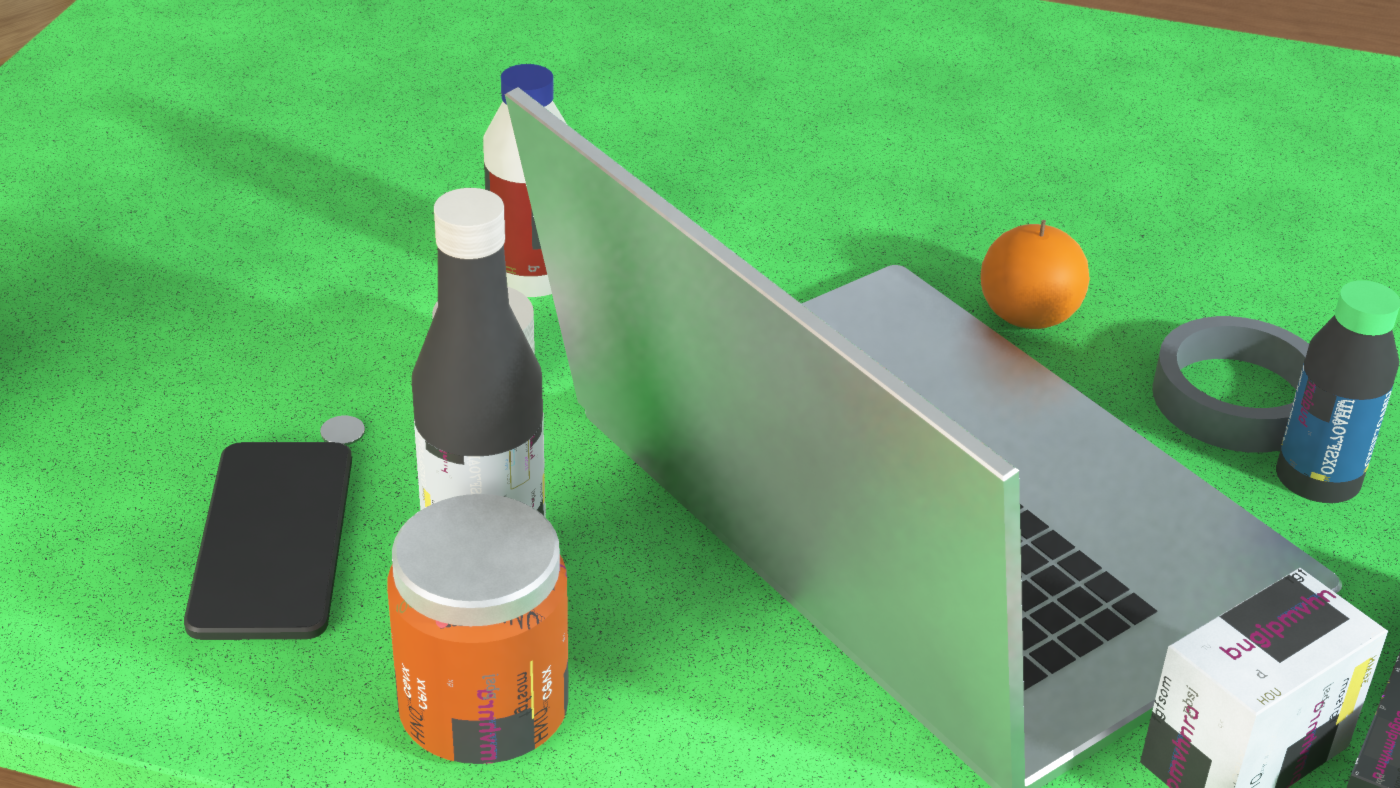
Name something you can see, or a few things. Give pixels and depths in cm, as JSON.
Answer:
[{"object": "box", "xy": [1263, 689], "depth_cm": 87.9}, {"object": "bottle", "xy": [1341, 396], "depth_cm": 105.3}]

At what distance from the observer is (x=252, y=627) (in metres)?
0.987

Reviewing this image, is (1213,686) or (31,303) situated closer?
(1213,686)

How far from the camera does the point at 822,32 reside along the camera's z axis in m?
1.493

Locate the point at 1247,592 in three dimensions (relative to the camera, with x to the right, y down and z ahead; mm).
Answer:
(275, 100, 1022)

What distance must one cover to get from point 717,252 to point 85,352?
0.462 metres

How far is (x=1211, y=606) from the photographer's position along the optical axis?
1.014m

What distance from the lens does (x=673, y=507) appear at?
1077 millimetres

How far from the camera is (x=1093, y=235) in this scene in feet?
4.243

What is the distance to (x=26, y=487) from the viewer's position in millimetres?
1074

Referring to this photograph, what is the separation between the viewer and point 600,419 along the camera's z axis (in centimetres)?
111.5

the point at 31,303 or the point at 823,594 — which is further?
the point at 31,303

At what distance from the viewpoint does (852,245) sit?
1.276m

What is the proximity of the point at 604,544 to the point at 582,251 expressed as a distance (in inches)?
6.15

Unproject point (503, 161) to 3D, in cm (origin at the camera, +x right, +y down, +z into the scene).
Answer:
(-11.3, -13.3, 116.7)

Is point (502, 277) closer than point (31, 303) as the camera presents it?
Yes

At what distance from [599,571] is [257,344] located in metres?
0.275

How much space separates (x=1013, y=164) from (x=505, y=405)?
0.555 meters
